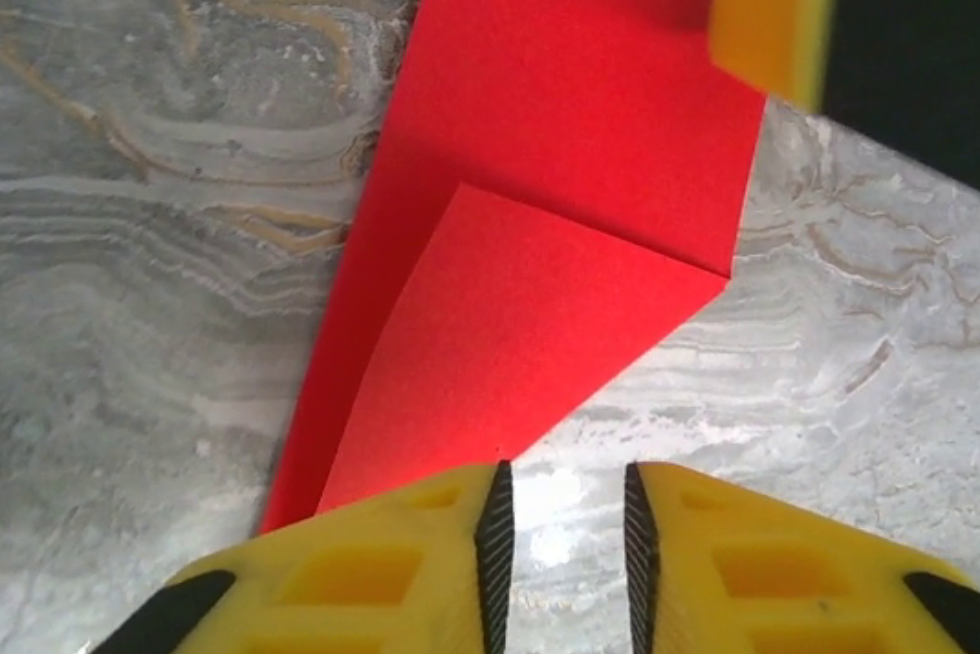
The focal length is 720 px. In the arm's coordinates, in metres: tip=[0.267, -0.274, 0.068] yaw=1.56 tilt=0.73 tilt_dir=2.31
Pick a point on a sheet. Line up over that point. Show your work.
Sheet: pixel (568, 121)
Where the gripper would land: (416, 421)
Gap right in the picture ≈ 0.032 m
Gap up in the picture ≈ 0.060 m
Picture right, in the arm's axes = (cos(yaw), sin(yaw)) = (cos(1.56), sin(1.56)) = (0.011, 1.000)
Picture up, in the arm's axes = (-sin(yaw), cos(yaw)) = (-1.000, 0.011)
Move = gap right · picture right + gap up · picture up = 0.032 · (0.011, 1.000) + 0.060 · (-1.000, 0.011) = (-0.060, 0.033) m
New position = tip + move = (0.267, -0.274) + (-0.060, 0.033) = (0.207, -0.241) m
Distance to move = √((-0.060)² + 0.033²) = 0.068 m
Lined up before the move (within 0.02 m)? 0.068 ≥ 0.02, so no
